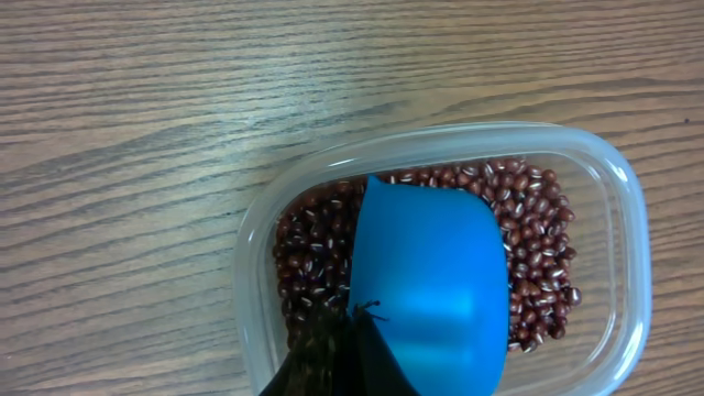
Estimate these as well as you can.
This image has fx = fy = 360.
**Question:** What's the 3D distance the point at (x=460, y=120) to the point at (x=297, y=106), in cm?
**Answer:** Estimated: 9.1 cm.

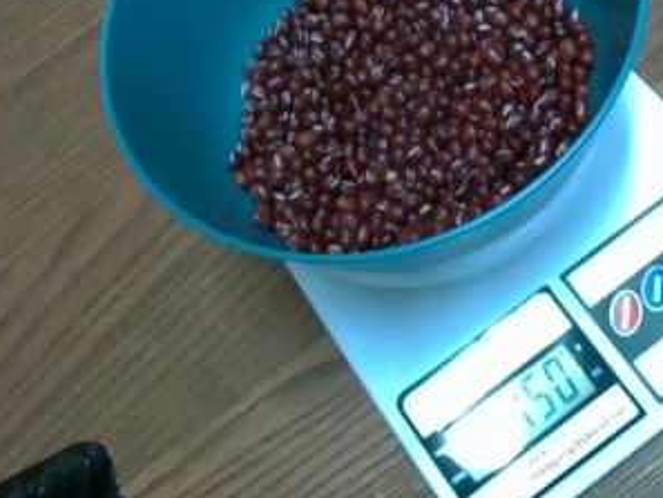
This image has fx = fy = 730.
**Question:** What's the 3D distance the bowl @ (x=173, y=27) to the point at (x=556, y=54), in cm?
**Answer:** Estimated: 13.3 cm.

